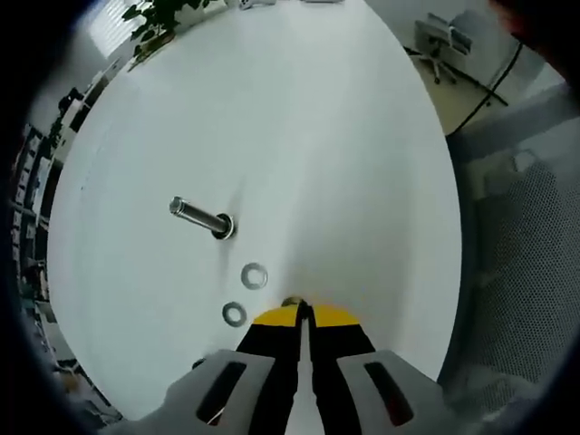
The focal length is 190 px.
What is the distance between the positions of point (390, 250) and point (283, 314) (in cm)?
8.7

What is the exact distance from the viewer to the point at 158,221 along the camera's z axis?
145 mm

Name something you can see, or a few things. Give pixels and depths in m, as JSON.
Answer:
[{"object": "stud", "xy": [200, 216], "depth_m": 0.099}, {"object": "white desk", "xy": [343, 164], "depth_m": 0.146}]

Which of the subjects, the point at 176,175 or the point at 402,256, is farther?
the point at 176,175

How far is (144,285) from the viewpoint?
132 millimetres

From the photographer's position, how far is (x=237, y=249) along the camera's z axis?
136 millimetres

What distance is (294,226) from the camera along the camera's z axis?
0.14 meters

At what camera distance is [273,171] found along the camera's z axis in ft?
0.48

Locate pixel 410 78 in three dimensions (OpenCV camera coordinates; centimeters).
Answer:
(14.4, -19.1, 17.2)

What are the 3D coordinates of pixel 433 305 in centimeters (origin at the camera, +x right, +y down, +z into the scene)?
(10.5, 6.8, 11.7)

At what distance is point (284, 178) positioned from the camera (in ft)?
0.48

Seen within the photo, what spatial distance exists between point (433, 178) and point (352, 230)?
0.09m

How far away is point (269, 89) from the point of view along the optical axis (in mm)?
172

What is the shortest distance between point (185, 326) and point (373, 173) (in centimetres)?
20.5

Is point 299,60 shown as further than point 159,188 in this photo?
Yes

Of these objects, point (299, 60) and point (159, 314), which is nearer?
point (159, 314)

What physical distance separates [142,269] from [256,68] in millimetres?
270

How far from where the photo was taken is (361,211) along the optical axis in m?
0.14
